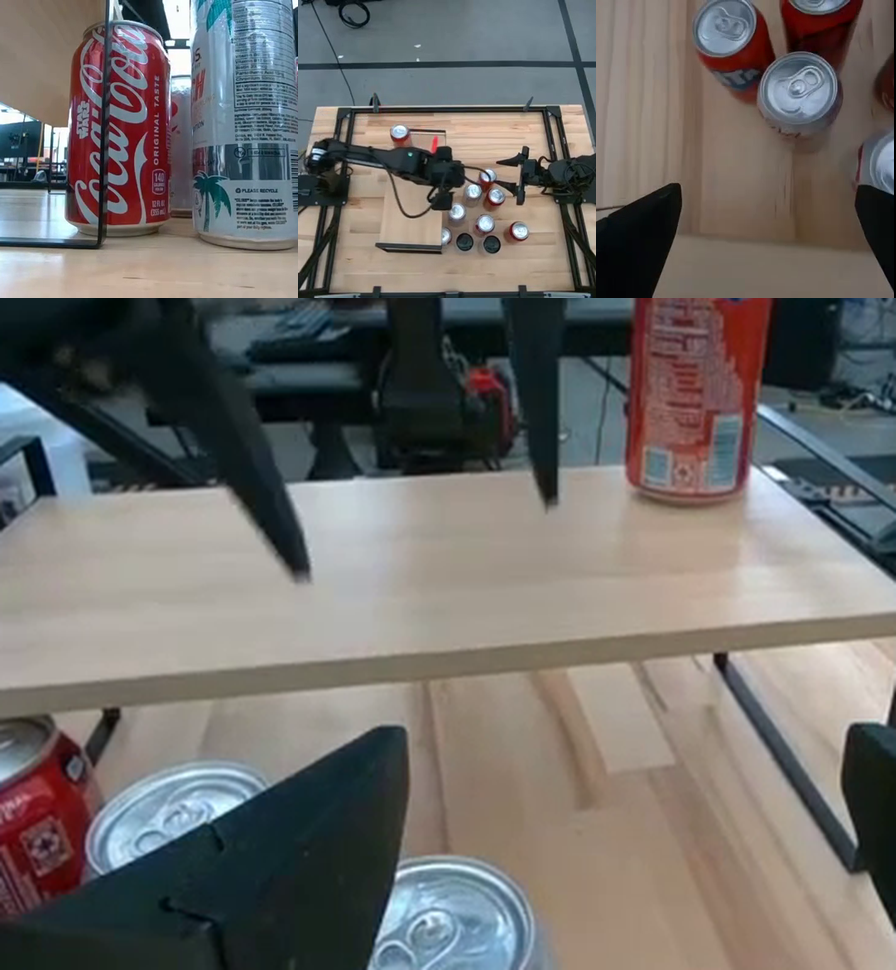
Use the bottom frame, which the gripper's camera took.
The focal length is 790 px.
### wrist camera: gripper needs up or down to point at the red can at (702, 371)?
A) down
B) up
B

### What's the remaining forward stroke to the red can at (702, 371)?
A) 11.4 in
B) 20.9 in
A

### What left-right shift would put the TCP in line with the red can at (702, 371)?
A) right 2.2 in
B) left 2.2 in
A

